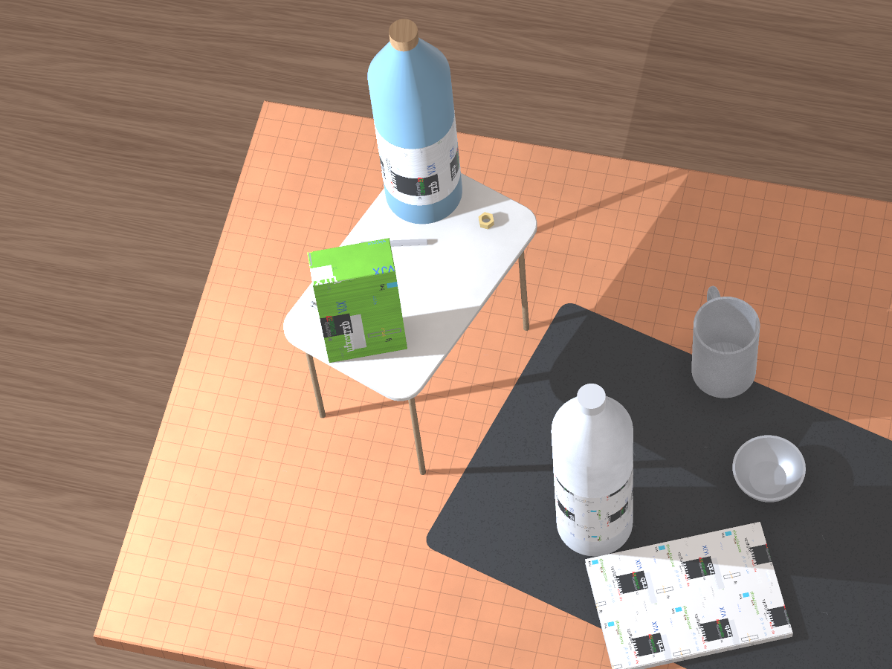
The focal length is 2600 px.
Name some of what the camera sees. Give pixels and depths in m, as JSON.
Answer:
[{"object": "bottle", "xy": [593, 472], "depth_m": 2.790}]

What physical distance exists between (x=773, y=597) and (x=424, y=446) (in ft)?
1.468

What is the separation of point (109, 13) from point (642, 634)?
1910mm

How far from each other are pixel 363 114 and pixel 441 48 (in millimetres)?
181

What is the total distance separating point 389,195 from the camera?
115.25 inches

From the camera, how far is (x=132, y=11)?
4417 millimetres

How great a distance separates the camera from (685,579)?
294.9 centimetres

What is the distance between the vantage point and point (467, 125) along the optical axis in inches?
167.83

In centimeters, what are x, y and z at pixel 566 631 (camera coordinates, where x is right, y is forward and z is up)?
(13.6, 293.9, -33.5)

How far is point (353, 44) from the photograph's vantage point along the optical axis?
14.288 feet

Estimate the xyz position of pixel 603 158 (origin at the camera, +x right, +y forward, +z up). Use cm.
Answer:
(19.6, 324.4, 21.9)

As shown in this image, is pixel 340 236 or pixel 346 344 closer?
pixel 346 344

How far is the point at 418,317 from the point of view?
288.3 cm

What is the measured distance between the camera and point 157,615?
2.980 meters

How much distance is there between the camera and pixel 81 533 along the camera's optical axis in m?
3.946

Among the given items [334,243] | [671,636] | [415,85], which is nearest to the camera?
[415,85]

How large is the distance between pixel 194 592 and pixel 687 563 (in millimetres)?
565

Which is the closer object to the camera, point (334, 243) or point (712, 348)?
point (712, 348)
